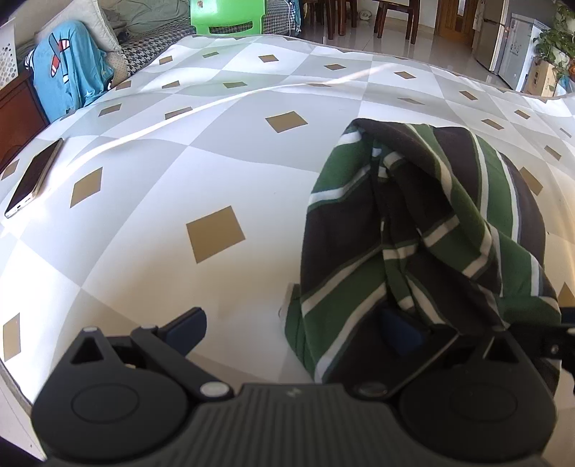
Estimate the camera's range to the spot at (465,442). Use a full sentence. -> The spot at (465,442) sits 3.6 centimeters from the camera.
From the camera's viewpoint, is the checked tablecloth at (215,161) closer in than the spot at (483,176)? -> no
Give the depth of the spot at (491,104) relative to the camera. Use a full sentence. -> From the lens, the spot at (491,104) is about 45.3 centimeters away.
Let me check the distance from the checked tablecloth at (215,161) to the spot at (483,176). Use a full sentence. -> The 3D distance between the checked tablecloth at (215,161) and the spot at (483,176) comes to 24.5 centimeters.
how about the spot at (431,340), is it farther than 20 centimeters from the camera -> no
